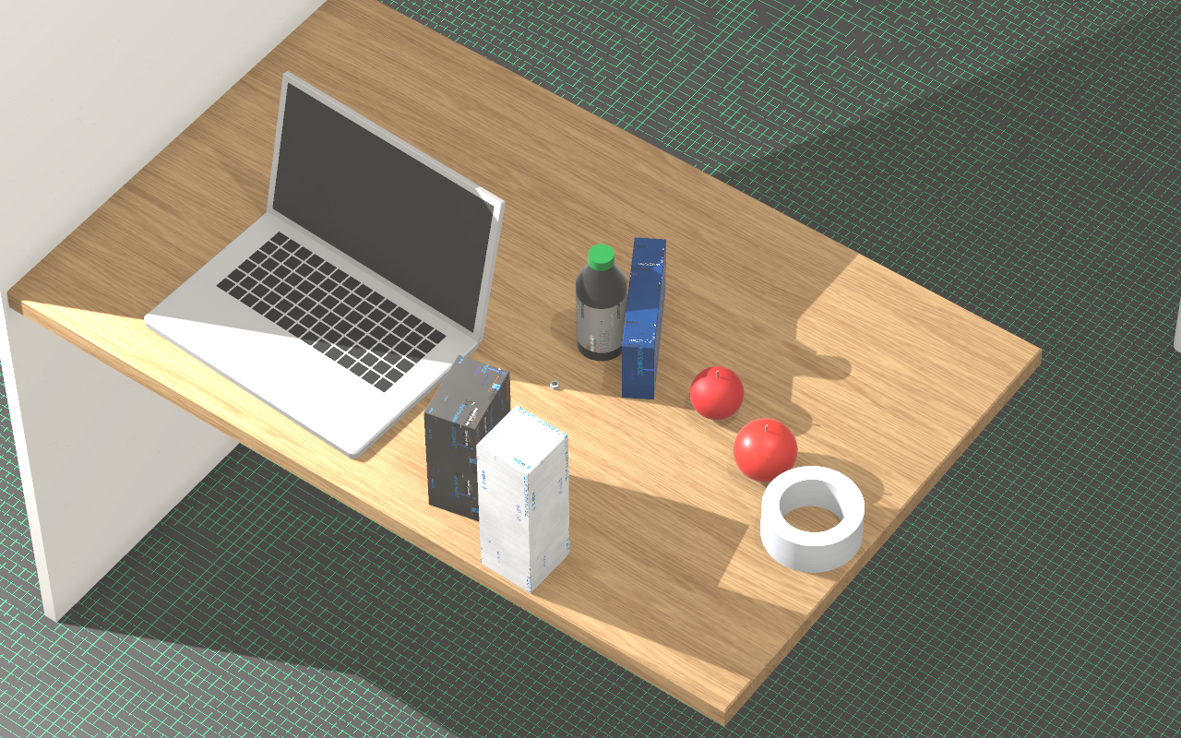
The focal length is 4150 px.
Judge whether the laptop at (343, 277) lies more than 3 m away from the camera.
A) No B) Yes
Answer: B)
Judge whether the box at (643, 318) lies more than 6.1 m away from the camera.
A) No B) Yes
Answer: A)
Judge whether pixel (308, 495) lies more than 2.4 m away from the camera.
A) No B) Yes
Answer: B)
